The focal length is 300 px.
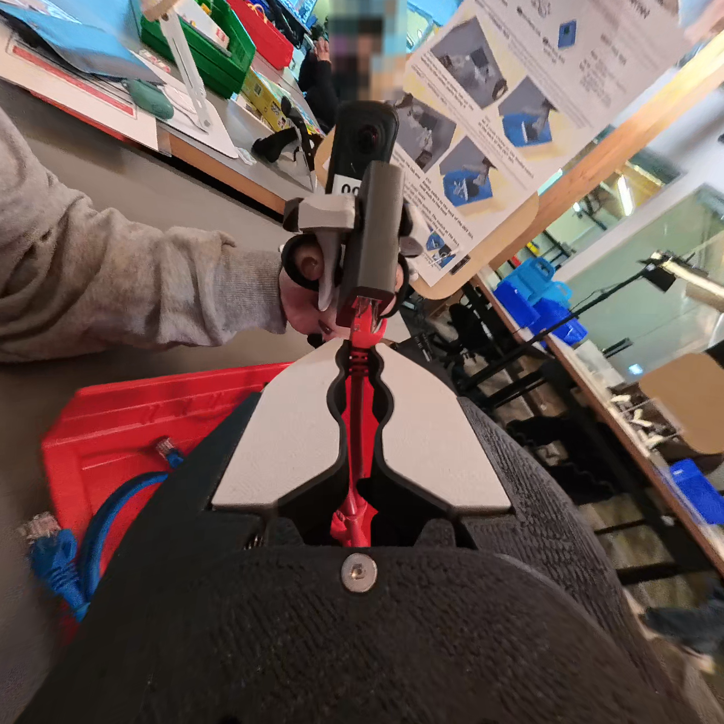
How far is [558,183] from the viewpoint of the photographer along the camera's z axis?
2442 mm

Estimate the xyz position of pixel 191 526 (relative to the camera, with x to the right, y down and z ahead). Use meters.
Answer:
(-0.034, 0.033, 0.060)

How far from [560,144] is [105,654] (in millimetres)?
659

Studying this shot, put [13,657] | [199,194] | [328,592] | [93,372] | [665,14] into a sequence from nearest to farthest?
[328,592] < [13,657] < [93,372] < [665,14] < [199,194]

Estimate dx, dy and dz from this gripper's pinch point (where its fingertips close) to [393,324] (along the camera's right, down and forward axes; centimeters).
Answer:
(7.8, -8.4, 61.1)

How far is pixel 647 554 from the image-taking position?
336.6 centimetres

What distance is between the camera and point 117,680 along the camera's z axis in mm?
39

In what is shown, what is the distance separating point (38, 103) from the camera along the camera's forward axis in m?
0.414

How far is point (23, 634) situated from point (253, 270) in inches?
10.61

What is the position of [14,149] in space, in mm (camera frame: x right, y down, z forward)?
(-229, -140, 200)

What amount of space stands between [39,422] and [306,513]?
0.287 metres

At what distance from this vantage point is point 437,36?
462mm

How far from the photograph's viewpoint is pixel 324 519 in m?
0.076

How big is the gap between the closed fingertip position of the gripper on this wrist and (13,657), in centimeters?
26.3

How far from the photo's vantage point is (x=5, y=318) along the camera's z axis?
22.3 centimetres

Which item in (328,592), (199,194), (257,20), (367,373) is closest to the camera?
(328,592)

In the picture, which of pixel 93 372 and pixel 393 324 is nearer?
pixel 93 372

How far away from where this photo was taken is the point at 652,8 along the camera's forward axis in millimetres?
370

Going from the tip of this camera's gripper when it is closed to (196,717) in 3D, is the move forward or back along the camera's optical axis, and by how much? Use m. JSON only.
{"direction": "back", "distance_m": 0.108}

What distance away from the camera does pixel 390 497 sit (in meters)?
0.072

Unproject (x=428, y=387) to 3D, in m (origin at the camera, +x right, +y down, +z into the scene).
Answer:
(0.022, 0.008, 0.098)

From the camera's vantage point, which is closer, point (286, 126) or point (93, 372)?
point (93, 372)

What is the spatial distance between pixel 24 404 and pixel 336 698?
0.322 meters

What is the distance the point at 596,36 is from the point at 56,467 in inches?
29.20

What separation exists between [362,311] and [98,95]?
0.593 metres

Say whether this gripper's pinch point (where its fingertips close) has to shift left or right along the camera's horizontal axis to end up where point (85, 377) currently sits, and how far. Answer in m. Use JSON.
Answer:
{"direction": "left", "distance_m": 0.244}

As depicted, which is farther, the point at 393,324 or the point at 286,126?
the point at 286,126
